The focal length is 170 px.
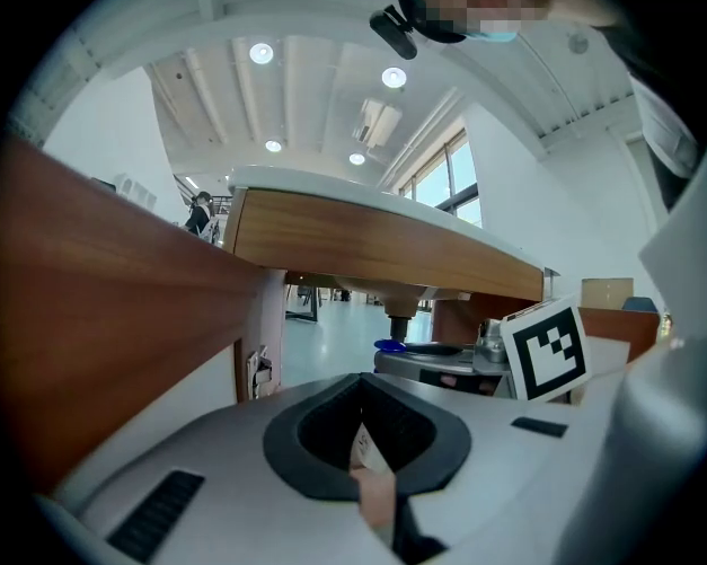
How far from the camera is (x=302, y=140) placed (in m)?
5.298

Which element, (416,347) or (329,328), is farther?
(329,328)

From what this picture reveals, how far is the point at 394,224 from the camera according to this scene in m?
0.166

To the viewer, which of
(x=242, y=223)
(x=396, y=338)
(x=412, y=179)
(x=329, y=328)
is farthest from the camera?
(x=412, y=179)

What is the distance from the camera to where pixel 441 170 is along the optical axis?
3720mm

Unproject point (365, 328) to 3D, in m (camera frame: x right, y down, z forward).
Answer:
(0.134, 0.503, 1.800)

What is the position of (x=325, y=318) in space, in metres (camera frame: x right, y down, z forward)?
(-0.365, 0.467, 2.151)

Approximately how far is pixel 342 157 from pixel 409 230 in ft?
24.922

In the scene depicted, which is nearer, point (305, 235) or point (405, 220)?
point (305, 235)

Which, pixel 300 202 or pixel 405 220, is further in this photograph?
pixel 405 220

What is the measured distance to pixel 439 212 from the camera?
7.22 inches

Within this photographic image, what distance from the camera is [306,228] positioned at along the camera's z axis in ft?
0.472

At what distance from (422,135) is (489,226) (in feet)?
10.799

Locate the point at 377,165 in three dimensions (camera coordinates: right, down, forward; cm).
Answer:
(89.8, -453.0, 579.7)

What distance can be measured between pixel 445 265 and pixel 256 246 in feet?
0.643

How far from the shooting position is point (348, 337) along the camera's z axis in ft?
4.465

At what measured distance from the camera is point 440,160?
3.742 metres

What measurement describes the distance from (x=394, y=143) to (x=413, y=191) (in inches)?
65.84

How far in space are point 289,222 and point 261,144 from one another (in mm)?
8372

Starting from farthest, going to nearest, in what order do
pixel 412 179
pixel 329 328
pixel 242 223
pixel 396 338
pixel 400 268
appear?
pixel 412 179 → pixel 329 328 → pixel 396 338 → pixel 400 268 → pixel 242 223

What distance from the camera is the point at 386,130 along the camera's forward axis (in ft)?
12.819

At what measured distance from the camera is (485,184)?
2.204m

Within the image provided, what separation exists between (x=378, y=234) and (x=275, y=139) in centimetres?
799.7
